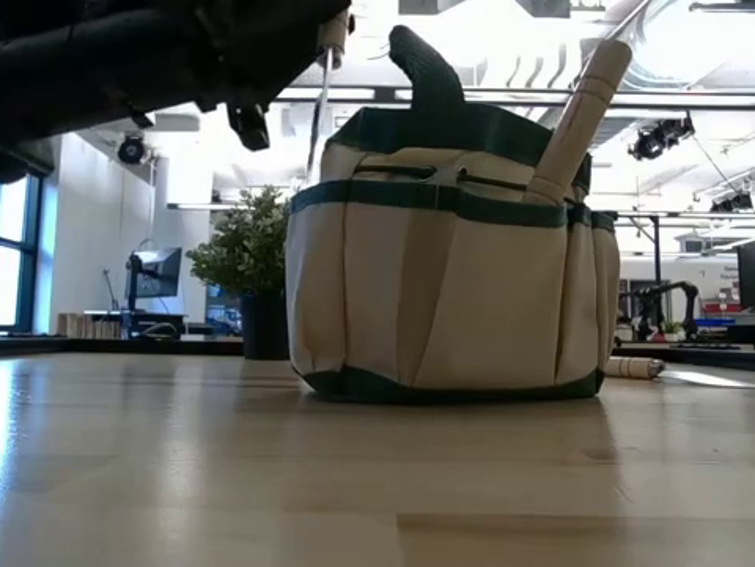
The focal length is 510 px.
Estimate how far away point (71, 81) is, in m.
0.287
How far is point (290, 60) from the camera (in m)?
0.309
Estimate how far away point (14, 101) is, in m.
0.291
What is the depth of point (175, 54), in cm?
27.8
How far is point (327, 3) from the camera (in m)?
0.286
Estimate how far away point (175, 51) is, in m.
0.279
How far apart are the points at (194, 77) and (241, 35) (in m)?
0.041
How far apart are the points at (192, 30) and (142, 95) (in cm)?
5.2
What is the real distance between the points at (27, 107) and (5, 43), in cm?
3.6
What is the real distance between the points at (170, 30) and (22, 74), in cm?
8.7
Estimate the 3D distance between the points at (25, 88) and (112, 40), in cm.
5.8
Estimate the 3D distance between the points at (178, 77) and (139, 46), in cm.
2.5
